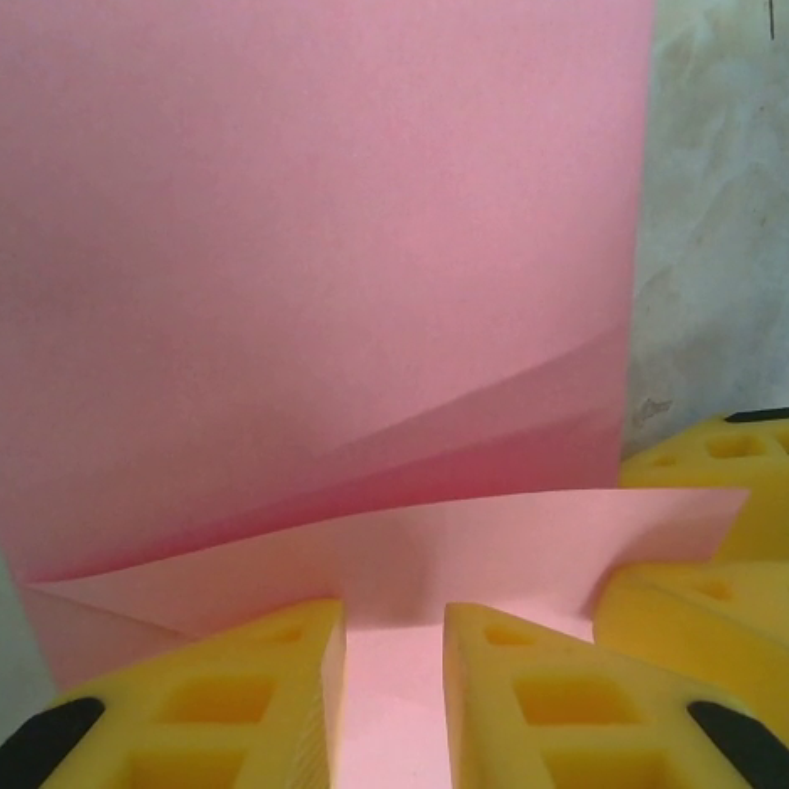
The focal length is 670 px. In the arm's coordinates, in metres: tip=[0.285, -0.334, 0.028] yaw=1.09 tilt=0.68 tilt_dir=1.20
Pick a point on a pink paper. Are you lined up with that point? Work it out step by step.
Pink paper: pixel (258, 258)
Where the gripper would land if lowered vertically: (369, 608)
Gap right in the image ~ -0.010 m
Gap up in the image ~ 0.052 m
Image right, in the arm's axes = (cos(yaw), sin(yaw)) = (cos(1.09), sin(1.09)) = (0.462, 0.887)
Image up, in the arm's axes = (-sin(yaw), cos(yaw)) = (-0.887, 0.462)
Move = gap right * image right + gap up * image up = -0.010 * (0.462, 0.887) + 0.052 * (-0.887, 0.462) = (-0.051, 0.015) m
Target = tip + move = (0.285, -0.334) + (-0.051, 0.015) = (0.234, -0.319) m
Length of the move = sqrt((-0.051)**2 + 0.015**2) = 0.053 m
Lined up (within 0.02 m)? 0.053 >= 0.02, so no
